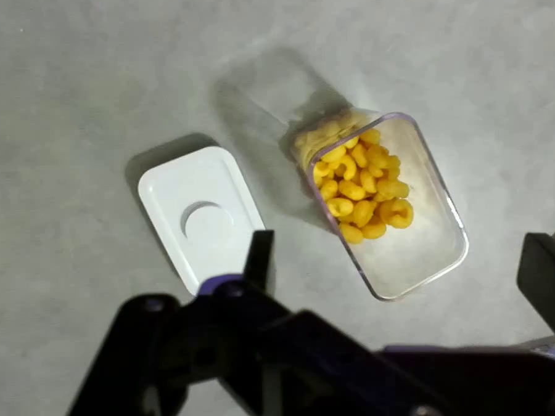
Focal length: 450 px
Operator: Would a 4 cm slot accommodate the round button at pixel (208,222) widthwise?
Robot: No
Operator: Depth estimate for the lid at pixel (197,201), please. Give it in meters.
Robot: 0.493
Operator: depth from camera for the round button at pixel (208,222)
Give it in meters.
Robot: 0.509
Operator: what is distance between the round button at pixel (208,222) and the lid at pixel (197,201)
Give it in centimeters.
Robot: 3.1
